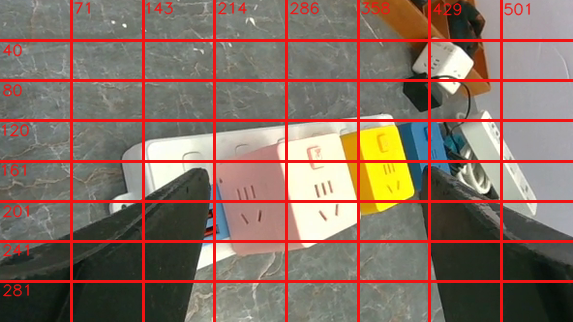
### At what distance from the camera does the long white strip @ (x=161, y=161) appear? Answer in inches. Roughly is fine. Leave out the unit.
9

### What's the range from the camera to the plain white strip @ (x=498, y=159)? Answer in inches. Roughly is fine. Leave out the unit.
23

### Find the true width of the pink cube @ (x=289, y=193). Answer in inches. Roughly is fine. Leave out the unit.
3

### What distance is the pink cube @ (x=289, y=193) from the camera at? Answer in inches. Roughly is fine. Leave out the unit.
9

